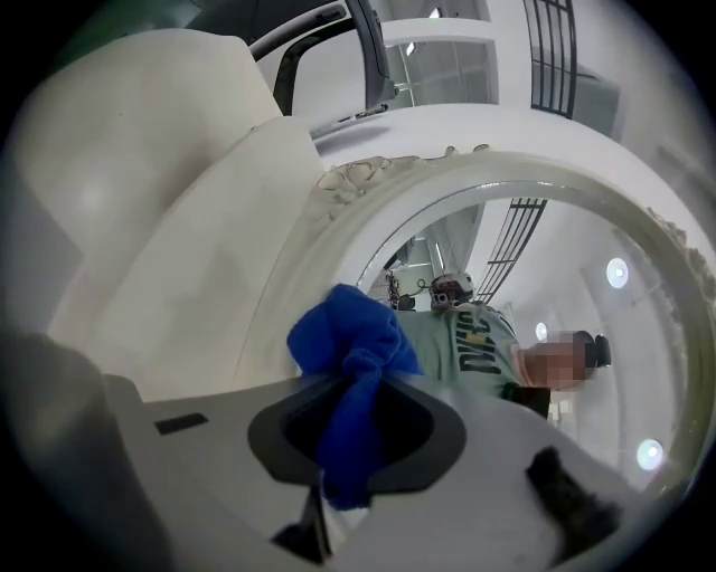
The distance of the point at 356,190 from the blue cloth located at 351,359 is about 0.228 m.
distance from the point at 311,333 to the point at 378,203 is roughly 0.148 m
Along the camera's viewing axis, the blue cloth located at 351,359 is 0.094 m out.
From the viewpoint of this photo, the point at 351,250 is 0.161 m away.
The extra depth of the point at 356,190 over the point at 383,189 is 0.042 m.
